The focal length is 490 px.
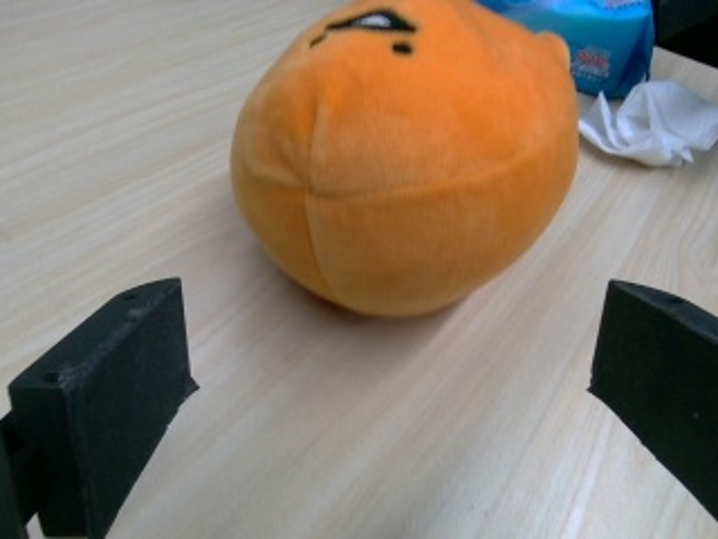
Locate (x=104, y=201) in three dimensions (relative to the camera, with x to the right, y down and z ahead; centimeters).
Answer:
(-12.1, -3.3, 22.8)

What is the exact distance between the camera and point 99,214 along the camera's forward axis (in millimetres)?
222

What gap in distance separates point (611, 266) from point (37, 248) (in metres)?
0.27

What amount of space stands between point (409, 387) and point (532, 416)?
0.05 metres

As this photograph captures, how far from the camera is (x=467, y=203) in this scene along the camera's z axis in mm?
137

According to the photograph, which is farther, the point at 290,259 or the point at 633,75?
the point at 633,75

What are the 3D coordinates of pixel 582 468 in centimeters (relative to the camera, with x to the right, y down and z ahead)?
(7.8, 7.0, 17.2)

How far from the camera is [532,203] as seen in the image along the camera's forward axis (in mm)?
151

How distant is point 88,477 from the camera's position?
0.06 m

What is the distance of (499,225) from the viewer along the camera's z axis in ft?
0.48

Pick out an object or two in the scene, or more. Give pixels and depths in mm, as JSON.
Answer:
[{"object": "plush", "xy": [407, 158], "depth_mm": 129}]

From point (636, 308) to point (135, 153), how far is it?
0.811ft

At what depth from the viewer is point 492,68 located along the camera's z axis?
0.14 meters

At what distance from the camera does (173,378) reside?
0.285 feet

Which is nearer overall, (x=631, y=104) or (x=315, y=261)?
(x=315, y=261)

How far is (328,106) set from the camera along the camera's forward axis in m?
0.13

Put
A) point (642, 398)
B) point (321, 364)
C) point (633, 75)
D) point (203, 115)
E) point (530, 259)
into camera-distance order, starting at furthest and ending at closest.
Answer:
point (633, 75) > point (203, 115) > point (530, 259) > point (321, 364) > point (642, 398)

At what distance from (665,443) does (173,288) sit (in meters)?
0.09
